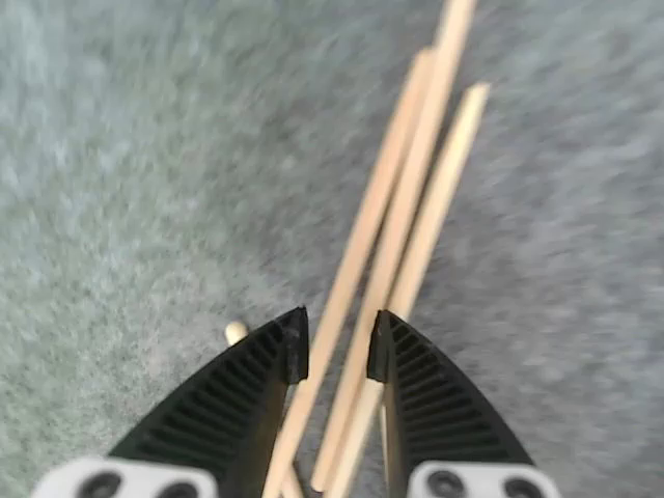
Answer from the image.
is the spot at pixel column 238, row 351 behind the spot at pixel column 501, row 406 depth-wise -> nope
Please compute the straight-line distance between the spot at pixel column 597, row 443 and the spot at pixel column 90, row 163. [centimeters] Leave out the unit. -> 16.2
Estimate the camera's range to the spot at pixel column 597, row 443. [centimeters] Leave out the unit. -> 13.1
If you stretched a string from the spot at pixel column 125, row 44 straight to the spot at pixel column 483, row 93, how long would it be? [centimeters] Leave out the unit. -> 9.4
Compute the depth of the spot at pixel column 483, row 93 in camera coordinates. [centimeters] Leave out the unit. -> 11.5
